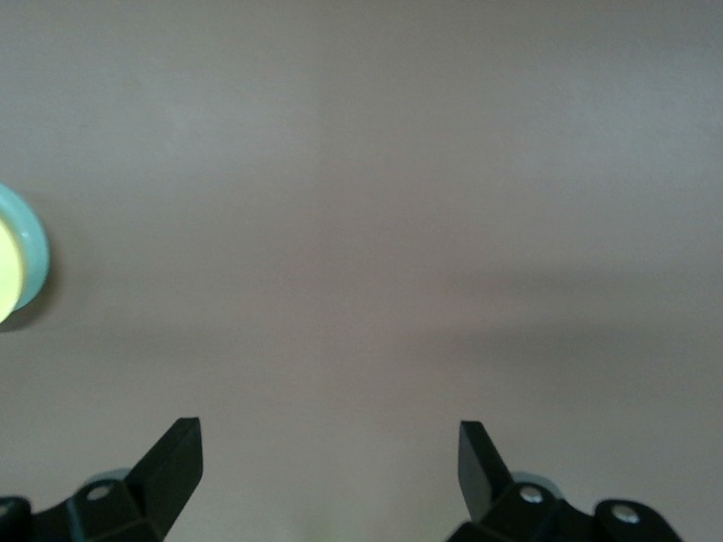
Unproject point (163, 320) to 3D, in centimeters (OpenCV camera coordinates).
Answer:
(-26.3, 6.2, 57.0)

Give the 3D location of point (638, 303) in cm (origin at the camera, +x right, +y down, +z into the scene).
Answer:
(34.9, 3.9, 55.2)

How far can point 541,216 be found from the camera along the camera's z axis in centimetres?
53.3

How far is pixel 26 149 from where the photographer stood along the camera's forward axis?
1.737ft

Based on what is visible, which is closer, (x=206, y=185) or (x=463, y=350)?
(x=206, y=185)

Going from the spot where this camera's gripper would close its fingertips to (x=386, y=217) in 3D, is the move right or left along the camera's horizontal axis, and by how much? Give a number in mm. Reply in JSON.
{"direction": "right", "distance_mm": 38}

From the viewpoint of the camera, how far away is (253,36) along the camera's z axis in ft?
1.639

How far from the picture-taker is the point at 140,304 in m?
0.566

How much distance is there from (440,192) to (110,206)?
40.9cm

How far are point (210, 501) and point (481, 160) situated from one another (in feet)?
1.958

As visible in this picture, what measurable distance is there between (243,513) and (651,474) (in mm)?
577

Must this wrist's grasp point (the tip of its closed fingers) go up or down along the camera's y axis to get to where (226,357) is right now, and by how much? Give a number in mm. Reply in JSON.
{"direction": "down", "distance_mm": 53}

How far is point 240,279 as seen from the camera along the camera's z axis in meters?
0.557

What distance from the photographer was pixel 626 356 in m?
0.567

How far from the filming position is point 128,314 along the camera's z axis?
0.570 m

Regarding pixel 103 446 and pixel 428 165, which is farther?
pixel 103 446

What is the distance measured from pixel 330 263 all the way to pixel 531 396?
32.1 centimetres

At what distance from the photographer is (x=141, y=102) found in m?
0.517

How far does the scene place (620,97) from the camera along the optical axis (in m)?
0.504

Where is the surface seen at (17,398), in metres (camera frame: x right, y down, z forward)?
(-0.478, 0.173, 0.596)

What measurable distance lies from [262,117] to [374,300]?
0.854 feet

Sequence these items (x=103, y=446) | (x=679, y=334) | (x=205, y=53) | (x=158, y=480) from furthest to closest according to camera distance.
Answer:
(x=103, y=446) → (x=679, y=334) → (x=205, y=53) → (x=158, y=480)

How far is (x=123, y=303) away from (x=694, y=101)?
0.740 metres

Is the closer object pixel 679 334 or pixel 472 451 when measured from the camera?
pixel 472 451

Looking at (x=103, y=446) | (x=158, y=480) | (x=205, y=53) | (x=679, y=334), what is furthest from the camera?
(x=103, y=446)

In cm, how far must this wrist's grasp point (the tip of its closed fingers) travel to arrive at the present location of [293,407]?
45.3

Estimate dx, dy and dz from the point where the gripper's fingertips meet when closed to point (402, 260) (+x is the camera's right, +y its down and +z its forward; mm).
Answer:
(59, -75, 382)
